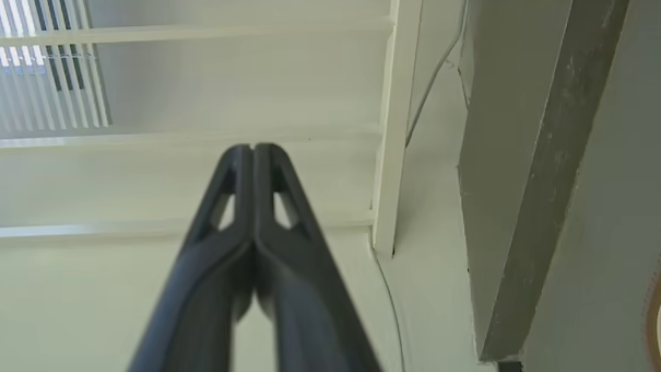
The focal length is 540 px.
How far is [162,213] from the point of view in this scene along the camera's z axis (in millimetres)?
1073

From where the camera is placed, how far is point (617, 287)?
2.671 feet

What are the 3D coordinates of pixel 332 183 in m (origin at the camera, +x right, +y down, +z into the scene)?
(0.002, -0.006, 1.099)

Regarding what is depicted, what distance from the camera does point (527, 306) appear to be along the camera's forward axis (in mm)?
1032

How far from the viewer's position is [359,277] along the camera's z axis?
1079 mm

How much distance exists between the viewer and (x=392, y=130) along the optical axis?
0.942m

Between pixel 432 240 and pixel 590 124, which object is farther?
pixel 432 240

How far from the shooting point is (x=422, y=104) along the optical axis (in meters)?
1.126

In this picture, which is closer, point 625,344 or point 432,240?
point 625,344

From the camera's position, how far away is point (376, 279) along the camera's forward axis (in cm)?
108.9

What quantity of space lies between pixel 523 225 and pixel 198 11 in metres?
0.691

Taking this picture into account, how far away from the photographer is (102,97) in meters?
1.015

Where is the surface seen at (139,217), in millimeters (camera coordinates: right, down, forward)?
(-390, 67, 1067)

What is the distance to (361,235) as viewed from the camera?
1098mm

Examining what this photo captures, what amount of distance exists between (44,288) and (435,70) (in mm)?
904

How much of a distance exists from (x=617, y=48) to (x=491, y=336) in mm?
560

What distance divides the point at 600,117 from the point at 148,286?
830 mm

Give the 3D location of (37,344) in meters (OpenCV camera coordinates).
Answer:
(-0.569, 0.313, 1.006)

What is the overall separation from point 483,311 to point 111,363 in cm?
70.0

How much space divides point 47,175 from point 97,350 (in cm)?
36.9
